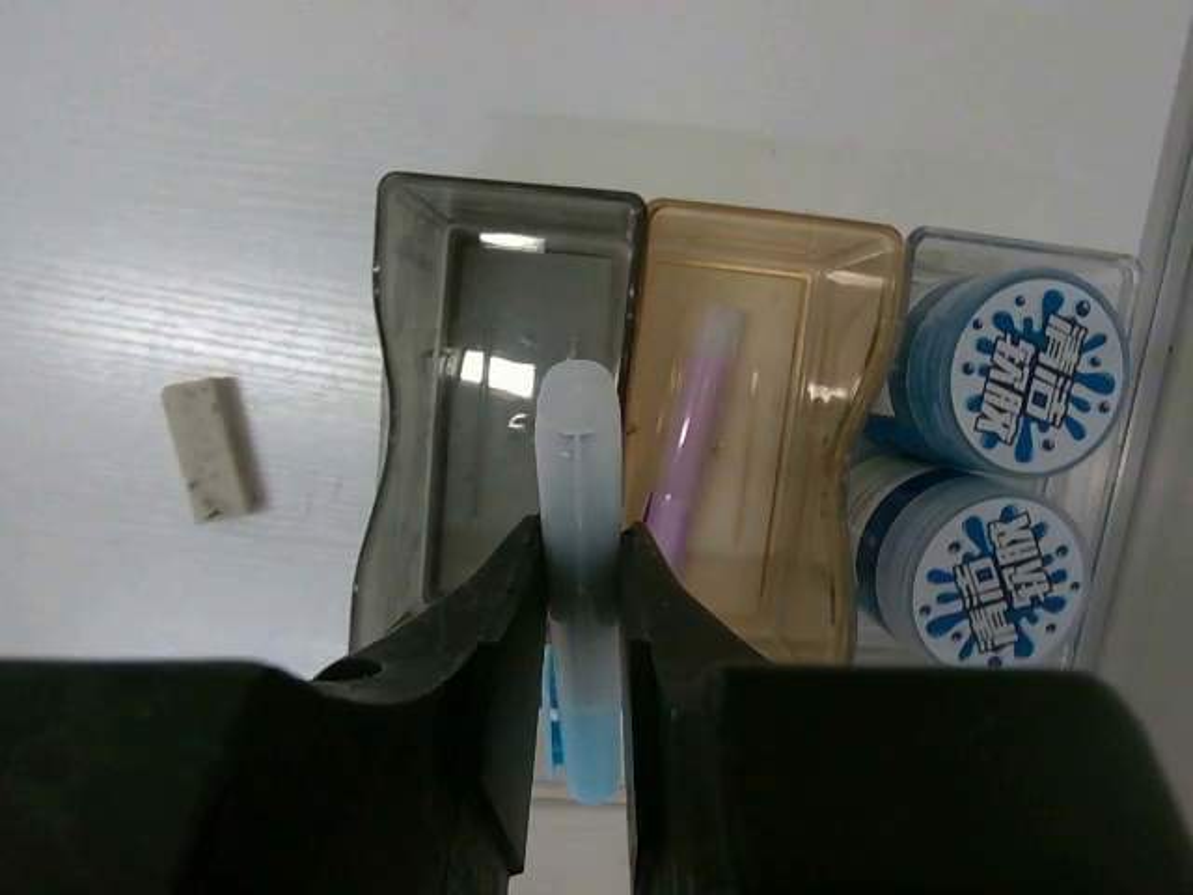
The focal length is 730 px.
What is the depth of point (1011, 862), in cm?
2.9
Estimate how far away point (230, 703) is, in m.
0.033
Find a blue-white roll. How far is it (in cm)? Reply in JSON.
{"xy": [1009, 377], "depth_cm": 21.7}
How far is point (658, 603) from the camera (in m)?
0.098
